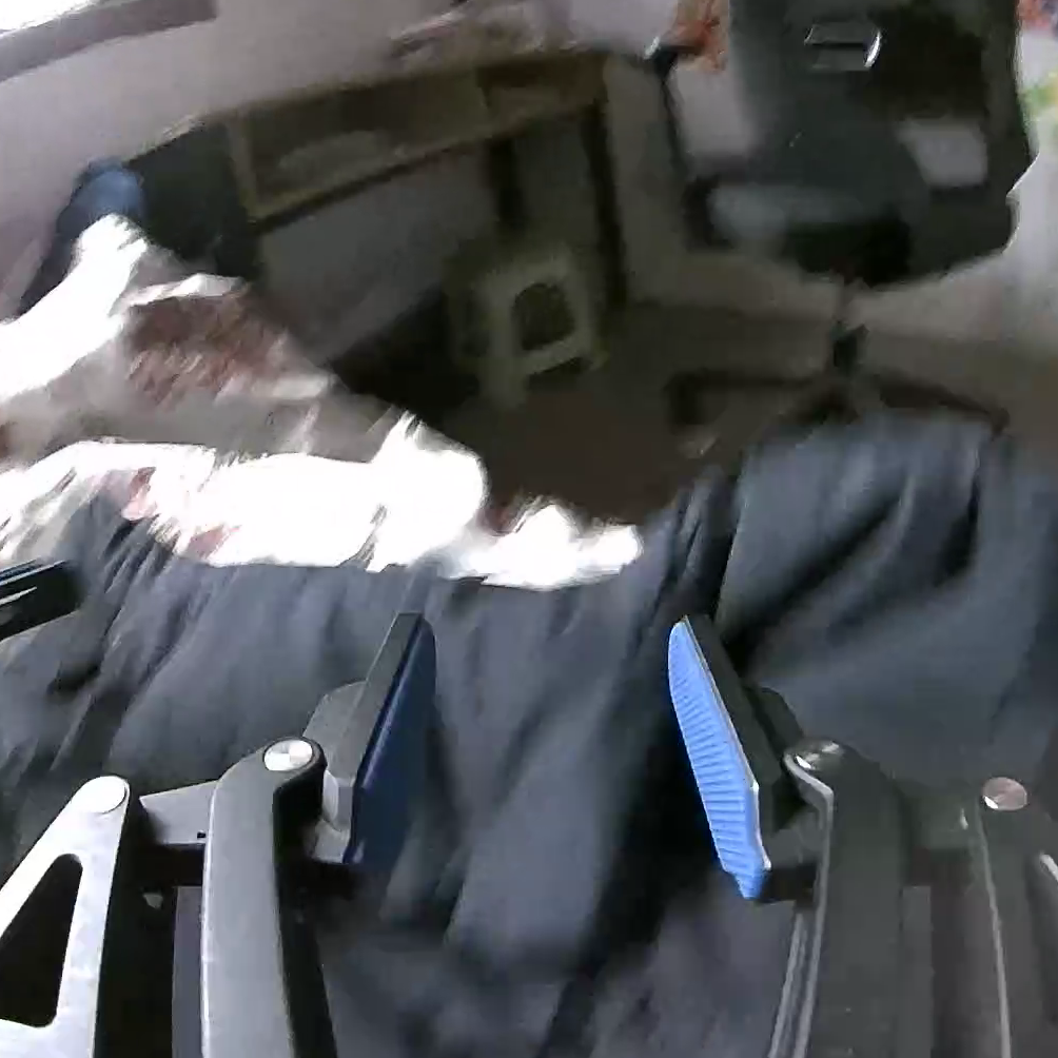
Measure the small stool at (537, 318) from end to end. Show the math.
Physical size ≈ 32.1 cm
Edge pixels: (451, 334), (592, 309)
Size in the image = √((592 - 451)² + (334 - 309)²) = 143 px
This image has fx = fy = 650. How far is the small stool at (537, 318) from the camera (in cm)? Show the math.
Depth = focal length × physical size / size in the image = 650 × 32.1 / 143 = 145.9 cm
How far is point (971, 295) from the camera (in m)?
1.26
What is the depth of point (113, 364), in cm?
45.5
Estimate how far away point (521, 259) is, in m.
1.34
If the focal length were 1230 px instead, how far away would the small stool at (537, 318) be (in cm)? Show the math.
Depth = focal length × physical size / size in the image = 1230 × 32.1 / 143 = 276.1 cm
